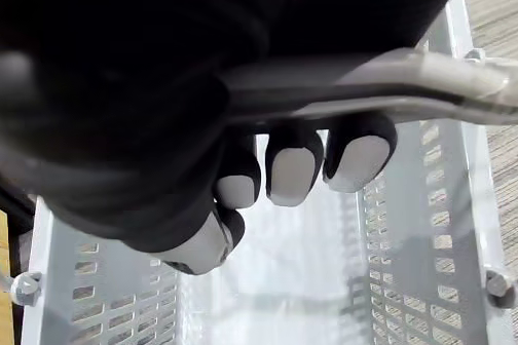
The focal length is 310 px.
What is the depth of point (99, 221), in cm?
6.6
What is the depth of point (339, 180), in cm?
9.9
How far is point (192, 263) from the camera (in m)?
0.10
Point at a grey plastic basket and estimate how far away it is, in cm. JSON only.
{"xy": [348, 313], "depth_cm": 32.3}
